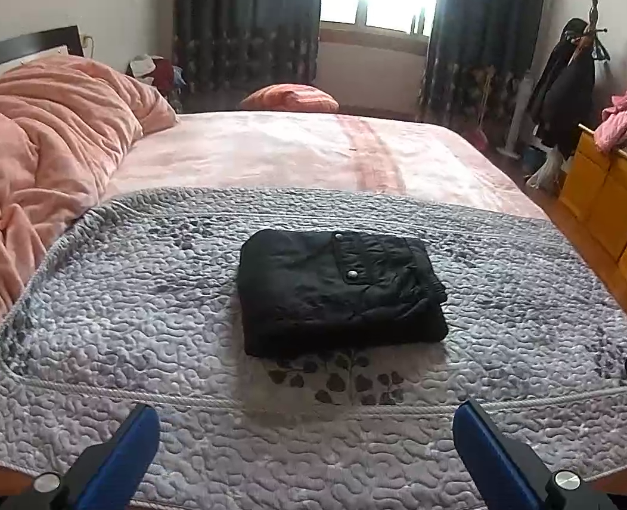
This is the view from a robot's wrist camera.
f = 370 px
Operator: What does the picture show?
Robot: A bedroom with a folded black garment on a grey quilted cover, pink bedding behind it, and dark curtains by a window, with two gripper fingers in the foreground.
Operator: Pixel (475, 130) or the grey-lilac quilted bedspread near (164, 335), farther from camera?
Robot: pixel (475, 130)
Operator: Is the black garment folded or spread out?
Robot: The black garment is folded.
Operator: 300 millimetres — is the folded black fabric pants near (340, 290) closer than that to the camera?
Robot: no
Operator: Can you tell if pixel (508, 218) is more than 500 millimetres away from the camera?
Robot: yes
